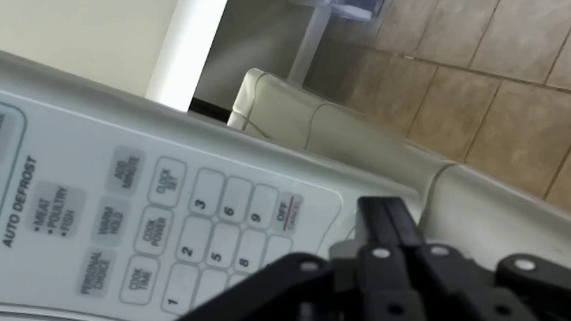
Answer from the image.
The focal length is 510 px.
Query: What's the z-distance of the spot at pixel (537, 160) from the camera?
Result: approximately 1.4 m
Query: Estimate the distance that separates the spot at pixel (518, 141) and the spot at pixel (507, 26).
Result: approximately 0.4 m
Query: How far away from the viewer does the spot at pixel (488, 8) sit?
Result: approximately 1.7 m
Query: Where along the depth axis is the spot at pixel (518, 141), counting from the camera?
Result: approximately 1.5 m
